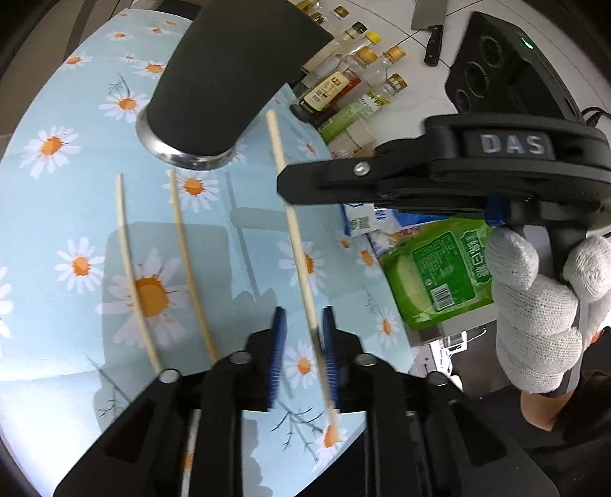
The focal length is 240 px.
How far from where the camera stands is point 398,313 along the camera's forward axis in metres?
0.344

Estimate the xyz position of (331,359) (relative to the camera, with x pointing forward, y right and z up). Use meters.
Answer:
(0.084, 0.009, -0.039)

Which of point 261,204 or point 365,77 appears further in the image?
point 365,77

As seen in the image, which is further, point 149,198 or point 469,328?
point 469,328

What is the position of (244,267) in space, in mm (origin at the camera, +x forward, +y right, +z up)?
(187, -51, -9)

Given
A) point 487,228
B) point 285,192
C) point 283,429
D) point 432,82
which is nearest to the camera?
point 285,192

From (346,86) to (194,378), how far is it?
0.481 m

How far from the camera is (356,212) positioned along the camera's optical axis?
0.339 metres

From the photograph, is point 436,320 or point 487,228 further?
point 436,320

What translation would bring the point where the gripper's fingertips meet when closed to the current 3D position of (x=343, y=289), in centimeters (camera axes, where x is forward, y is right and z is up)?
(13.9, 4.2, -0.4)

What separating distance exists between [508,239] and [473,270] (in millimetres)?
266

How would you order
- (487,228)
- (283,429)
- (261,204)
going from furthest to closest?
(487,228), (261,204), (283,429)

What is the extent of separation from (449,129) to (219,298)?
16.4cm

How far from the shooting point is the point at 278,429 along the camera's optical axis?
0.461 feet

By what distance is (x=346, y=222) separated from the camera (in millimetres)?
343

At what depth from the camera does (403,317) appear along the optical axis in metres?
0.353

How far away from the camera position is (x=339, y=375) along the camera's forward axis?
74 millimetres

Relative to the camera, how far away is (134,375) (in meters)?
0.096

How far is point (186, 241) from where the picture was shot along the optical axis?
6.23 inches

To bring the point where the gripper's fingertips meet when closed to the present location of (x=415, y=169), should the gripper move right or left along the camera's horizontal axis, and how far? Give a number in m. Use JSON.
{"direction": "right", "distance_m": 0.034}

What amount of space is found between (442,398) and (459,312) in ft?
1.079

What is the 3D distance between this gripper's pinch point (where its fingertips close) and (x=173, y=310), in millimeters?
85

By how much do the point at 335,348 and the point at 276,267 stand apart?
0.134 metres

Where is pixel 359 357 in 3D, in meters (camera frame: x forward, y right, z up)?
(0.079, 0.019, -0.037)

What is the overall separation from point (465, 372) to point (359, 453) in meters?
2.543

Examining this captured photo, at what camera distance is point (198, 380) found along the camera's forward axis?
70 millimetres

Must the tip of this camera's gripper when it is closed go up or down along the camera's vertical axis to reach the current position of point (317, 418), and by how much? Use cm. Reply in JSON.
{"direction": "down", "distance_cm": 10.4}
